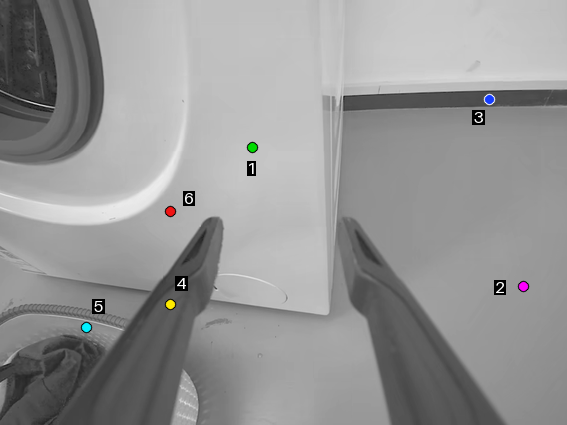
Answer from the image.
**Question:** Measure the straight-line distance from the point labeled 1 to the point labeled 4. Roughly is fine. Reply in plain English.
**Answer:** Roughly 15 centimetres in a straight line.

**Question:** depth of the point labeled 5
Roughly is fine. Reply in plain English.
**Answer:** Its depth is about 37 centimetres.

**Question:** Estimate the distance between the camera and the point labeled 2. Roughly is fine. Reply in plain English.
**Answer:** Around 45 centimetres.

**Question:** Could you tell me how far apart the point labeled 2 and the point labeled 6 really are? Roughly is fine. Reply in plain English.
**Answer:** Best guess: 52 centimetres.

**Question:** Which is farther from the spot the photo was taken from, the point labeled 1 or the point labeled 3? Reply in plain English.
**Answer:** The point labeled 3, it's more distant.

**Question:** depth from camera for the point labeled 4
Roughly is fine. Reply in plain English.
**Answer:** The depth is 7 centimetres.

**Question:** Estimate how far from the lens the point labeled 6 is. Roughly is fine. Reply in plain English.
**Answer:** I'd estimate 28 centimetres.

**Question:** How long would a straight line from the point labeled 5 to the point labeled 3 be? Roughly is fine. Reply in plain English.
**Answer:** Best guess: 95 centimetres.

